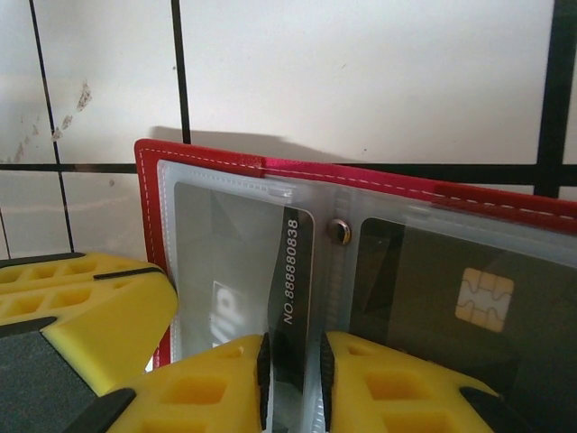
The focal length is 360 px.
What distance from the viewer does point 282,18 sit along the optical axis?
90mm

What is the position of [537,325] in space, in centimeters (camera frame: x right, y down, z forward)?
(4.6, 1.9, 6.4)

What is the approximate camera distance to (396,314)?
0.262ft

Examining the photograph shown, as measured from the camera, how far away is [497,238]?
0.07 m

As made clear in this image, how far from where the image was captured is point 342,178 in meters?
0.08

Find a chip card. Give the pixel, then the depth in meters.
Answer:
(452, 298), 0.072 meters

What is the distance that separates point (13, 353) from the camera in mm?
89

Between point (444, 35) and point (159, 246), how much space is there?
0.11 meters

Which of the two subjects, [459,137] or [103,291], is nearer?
[459,137]

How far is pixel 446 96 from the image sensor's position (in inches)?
2.83

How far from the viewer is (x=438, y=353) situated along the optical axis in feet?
0.25

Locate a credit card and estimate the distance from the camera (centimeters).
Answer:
[290, 262], 8.7 centimeters

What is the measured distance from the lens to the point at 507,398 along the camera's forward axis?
7.0cm

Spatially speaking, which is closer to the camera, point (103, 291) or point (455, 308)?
point (455, 308)

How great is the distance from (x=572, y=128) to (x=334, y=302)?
60 mm

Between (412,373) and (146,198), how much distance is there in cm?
10.2

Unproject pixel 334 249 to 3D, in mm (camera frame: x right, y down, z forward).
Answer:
(11, 7, 87)

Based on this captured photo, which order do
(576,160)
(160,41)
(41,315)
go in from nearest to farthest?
1. (576,160)
2. (41,315)
3. (160,41)

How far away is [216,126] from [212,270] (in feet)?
0.15
